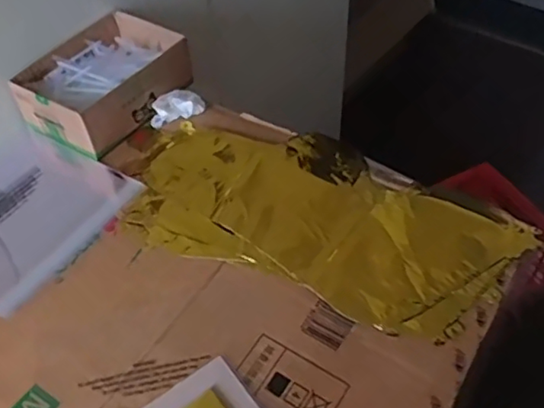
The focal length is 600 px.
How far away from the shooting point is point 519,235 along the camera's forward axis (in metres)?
0.631

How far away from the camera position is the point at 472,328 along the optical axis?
55.4 centimetres

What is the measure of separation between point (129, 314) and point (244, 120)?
11.78 inches

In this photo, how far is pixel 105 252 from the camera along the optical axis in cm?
61.1

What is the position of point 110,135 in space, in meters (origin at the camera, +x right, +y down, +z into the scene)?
(-0.189, -0.080, 0.696)

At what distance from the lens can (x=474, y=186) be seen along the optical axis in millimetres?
1120

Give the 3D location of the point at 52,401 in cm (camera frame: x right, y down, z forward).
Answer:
(-18.7, 16.8, 50.5)

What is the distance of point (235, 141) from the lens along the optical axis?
72.6 cm

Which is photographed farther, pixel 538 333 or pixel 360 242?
pixel 538 333

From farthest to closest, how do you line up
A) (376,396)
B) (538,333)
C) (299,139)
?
(538,333)
(299,139)
(376,396)

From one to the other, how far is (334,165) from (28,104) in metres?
0.366

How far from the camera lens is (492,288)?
22.68 inches

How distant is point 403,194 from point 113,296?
1.068 feet

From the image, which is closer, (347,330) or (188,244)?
(347,330)

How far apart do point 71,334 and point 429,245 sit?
1.184ft

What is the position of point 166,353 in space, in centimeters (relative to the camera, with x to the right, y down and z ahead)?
(-9.4, 13.4, 53.2)

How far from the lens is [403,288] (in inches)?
22.74

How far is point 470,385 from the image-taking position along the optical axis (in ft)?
2.729

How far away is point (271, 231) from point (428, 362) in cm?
19.8

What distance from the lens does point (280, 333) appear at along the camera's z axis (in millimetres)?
545

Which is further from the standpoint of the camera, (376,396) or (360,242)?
(360,242)

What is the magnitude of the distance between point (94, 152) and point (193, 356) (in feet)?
0.945

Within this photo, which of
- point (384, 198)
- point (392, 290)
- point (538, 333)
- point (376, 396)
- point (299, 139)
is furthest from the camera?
point (538, 333)
